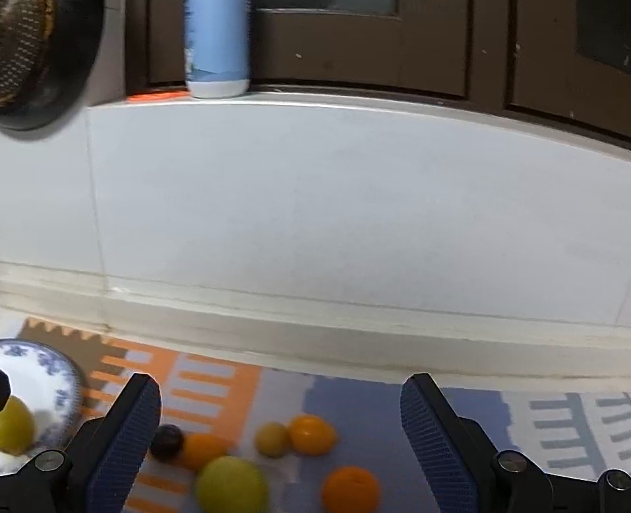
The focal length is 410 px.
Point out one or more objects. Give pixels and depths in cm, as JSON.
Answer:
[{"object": "blue-patterned white plate", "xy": [63, 374], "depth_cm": 32.4}, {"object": "big green-yellow fruit", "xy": [231, 490], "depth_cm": 21.9}, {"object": "dark plum", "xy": [167, 440], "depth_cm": 26.5}, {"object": "small yellow fruit", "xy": [272, 437], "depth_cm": 28.2}]

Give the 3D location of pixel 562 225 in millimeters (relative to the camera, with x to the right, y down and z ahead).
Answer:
(240, -31, 341)

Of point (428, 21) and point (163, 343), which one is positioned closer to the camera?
point (428, 21)

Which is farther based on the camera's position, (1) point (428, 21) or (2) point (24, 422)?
(1) point (428, 21)

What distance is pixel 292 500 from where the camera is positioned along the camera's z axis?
0.830ft

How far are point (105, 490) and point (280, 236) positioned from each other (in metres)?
0.314

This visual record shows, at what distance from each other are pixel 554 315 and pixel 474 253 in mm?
128

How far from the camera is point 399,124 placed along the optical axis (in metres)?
0.324

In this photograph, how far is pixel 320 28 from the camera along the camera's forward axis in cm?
35.9

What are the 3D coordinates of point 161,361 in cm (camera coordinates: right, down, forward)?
(-15.2, 10.5, 37.6)

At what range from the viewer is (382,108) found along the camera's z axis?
0.323m

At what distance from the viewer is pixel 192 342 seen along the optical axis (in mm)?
413

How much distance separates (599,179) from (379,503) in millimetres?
345

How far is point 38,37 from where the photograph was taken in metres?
0.266

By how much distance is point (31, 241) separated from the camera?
1.331 ft

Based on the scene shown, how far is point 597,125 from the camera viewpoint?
0.356m

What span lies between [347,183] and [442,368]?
21.2 centimetres

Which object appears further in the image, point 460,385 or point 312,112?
point 460,385
